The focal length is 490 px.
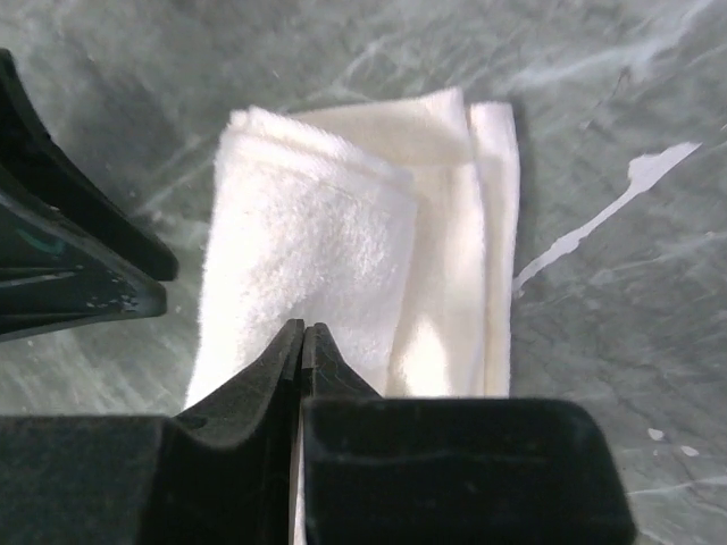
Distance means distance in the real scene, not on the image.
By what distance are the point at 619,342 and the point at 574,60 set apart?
0.100 meters

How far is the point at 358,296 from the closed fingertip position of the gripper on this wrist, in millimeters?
26

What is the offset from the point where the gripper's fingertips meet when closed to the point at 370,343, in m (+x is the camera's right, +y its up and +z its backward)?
(0.020, -0.007, -0.027)

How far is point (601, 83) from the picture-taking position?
17.5 centimetres

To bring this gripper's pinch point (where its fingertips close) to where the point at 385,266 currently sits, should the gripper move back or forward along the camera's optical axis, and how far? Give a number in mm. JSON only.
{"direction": "forward", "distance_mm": 19}

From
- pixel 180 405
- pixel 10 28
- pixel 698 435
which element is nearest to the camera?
pixel 698 435

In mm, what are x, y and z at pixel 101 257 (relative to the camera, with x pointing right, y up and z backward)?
(-105, 6, -190)

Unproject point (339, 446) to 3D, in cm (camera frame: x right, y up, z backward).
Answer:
(-0.2, -1.1, -3.2)

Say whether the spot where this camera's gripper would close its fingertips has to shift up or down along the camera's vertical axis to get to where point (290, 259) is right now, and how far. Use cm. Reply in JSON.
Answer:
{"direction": "up", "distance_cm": 2.2}

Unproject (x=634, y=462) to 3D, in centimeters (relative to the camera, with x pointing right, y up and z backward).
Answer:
(9.6, -6.8, -18.2)

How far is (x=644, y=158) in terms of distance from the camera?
173mm

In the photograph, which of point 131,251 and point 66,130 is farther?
point 66,130

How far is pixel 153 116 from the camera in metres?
0.242

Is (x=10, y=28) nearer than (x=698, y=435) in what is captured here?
No

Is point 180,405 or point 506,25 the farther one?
point 180,405

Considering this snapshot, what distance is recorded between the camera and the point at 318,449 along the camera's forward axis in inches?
1.26

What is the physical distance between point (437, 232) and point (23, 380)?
0.280 meters

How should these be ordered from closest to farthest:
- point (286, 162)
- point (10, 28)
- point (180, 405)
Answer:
point (286, 162)
point (180, 405)
point (10, 28)

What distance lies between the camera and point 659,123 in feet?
0.560

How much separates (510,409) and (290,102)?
20.4cm

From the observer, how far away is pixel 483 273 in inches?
6.98

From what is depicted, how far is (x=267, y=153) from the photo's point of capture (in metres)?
0.153

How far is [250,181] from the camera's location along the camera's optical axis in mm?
155

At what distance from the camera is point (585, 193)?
0.590 ft

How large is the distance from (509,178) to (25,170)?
19.8cm

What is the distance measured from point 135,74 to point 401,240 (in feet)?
0.576

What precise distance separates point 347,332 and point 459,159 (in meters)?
0.074
